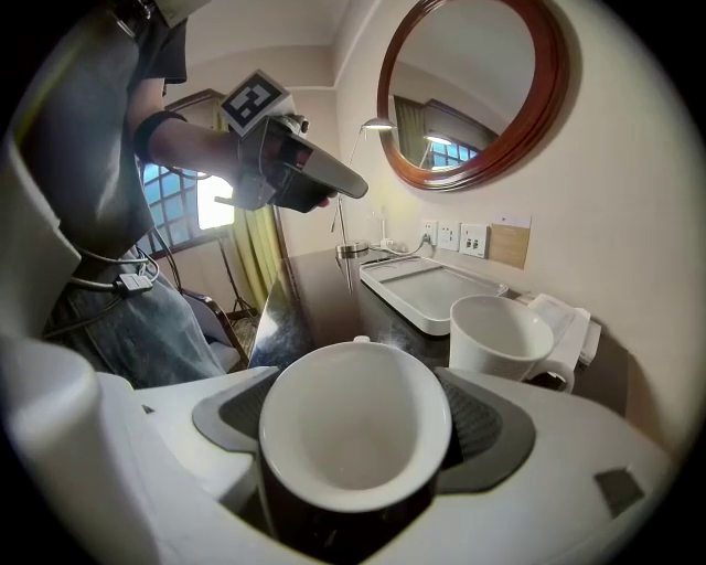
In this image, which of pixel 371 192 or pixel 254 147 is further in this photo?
pixel 371 192

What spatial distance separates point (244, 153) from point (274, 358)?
251 mm

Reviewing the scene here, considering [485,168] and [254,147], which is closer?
[254,147]

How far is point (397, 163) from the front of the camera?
59.4 centimetres

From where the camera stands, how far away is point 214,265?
4.570 ft

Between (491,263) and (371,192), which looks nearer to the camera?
(491,263)

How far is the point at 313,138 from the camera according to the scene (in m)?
1.120

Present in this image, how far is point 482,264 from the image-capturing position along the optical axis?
1.281ft

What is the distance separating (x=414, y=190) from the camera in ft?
1.912

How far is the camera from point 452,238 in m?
0.466

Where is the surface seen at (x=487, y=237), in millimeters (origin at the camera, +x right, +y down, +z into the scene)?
(343, -127, 358)

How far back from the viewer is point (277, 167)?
0.146 metres

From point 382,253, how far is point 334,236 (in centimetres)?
87.1

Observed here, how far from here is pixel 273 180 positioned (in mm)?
157

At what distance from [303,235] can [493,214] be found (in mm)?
1366

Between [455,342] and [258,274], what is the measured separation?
5.543 feet

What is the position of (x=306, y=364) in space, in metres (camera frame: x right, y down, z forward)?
(-0.027, 0.043, 0.084)

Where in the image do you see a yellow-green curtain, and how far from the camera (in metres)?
[259,248], 1.356 metres

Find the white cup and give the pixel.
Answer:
(356, 436)
